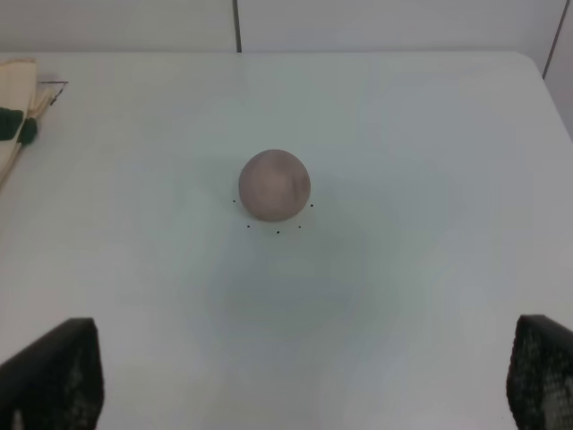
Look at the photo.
### what's the real distance the peach at <275, 184> to the spot at <79, 180>
0.207 m

### Is the peach at <275, 184> in excess of 1 m from the lens? True or false?
false

### depth check: the spot at <68, 17> vs the spot at <284, 271>, which is farther
the spot at <68, 17>

